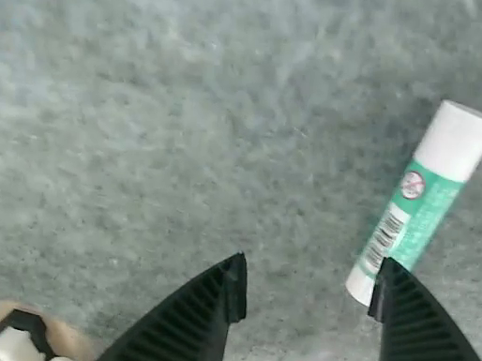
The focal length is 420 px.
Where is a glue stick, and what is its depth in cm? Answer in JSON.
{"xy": [424, 203], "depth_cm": 15.2}
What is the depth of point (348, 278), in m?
0.183
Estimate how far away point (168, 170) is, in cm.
16.6
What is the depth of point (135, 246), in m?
0.182
